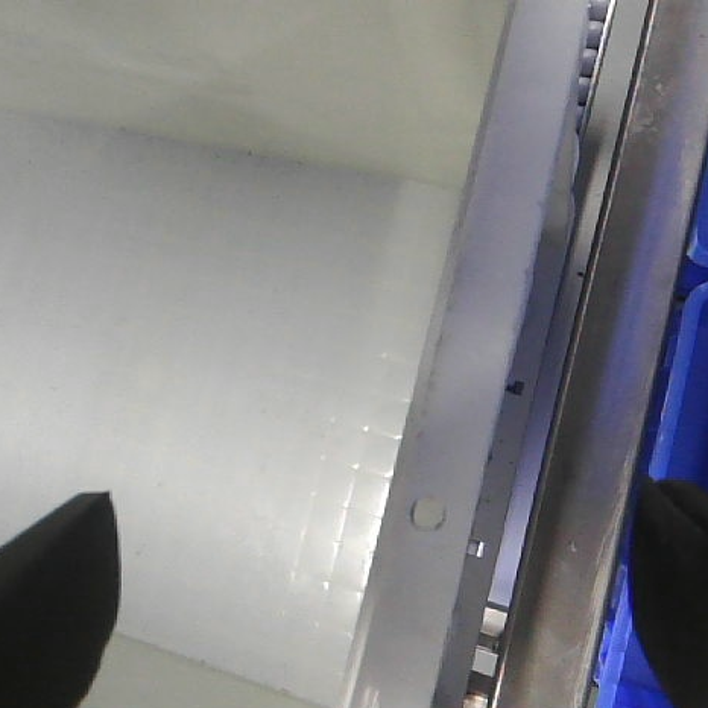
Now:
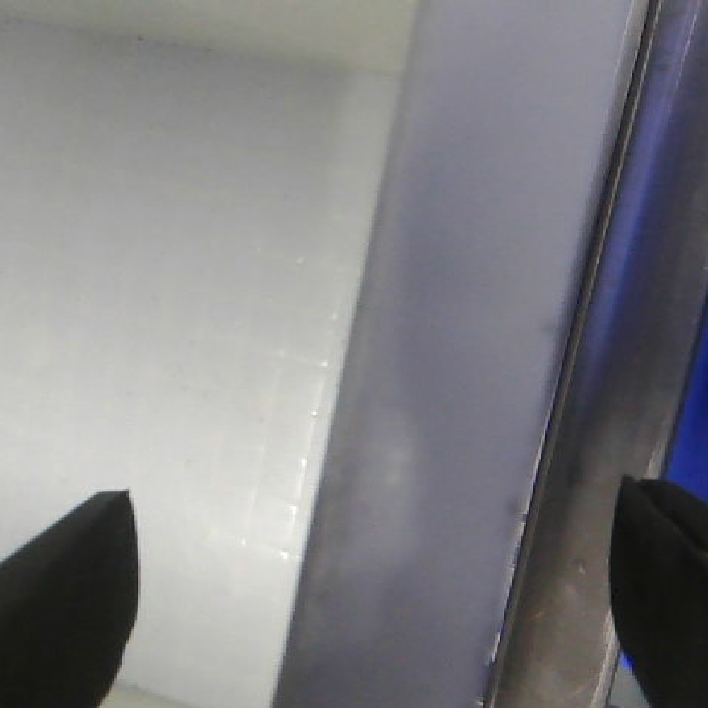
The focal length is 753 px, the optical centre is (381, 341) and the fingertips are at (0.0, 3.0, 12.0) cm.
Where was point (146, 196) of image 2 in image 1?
[246, 272]
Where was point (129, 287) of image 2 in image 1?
[226, 339]
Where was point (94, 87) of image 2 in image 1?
[212, 188]
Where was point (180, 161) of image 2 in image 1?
[274, 245]
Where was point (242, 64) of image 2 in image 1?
[324, 174]
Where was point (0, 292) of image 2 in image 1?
[124, 339]
